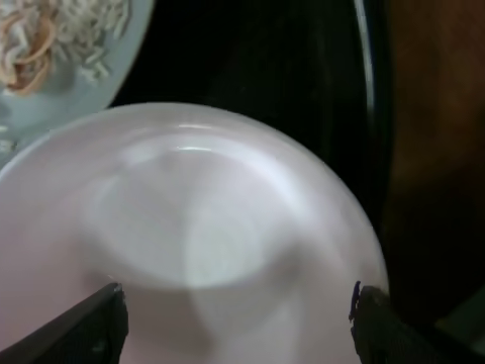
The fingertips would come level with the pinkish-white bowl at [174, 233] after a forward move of 4.0 cm.
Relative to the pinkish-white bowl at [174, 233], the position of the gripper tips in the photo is lower.
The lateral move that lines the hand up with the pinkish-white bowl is 2.7 cm to the left.
